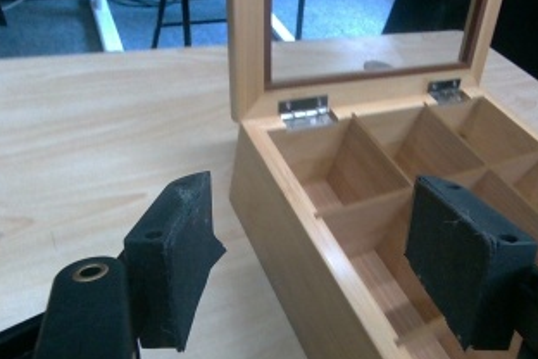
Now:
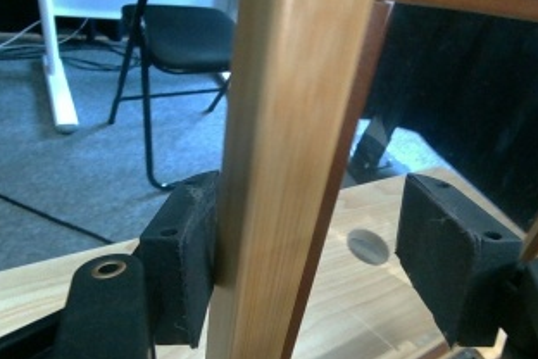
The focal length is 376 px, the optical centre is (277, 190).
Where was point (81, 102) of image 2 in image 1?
[126, 34]
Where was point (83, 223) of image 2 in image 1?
hidden
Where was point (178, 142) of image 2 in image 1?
hidden
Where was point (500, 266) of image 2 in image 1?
on the gripper
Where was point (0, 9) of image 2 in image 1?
out of view
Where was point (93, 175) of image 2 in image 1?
hidden
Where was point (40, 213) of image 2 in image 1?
hidden
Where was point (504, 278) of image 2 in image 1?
on the gripper
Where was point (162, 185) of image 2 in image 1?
hidden
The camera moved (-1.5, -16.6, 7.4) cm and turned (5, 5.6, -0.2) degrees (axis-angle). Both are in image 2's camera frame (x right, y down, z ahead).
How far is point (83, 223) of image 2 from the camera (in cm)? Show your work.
Match in image 1: hidden, so can't triangulate
Estimated depth ≈ 103.1 cm
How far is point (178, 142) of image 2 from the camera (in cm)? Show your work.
Match in image 1: hidden, so can't triangulate
Estimated depth ≈ 136.7 cm
